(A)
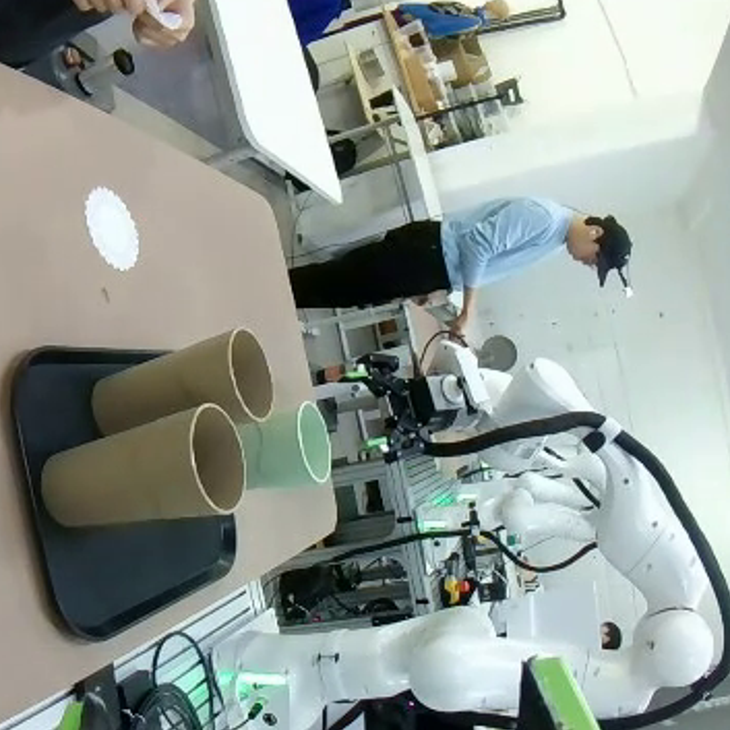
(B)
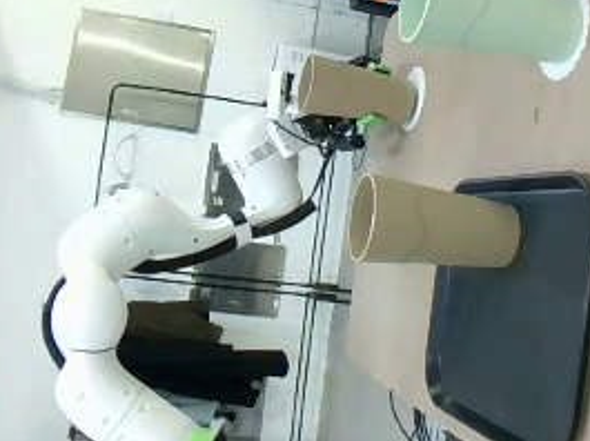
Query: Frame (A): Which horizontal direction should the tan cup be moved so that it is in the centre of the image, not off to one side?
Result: Right.
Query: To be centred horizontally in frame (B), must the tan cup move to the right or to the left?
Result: Left.
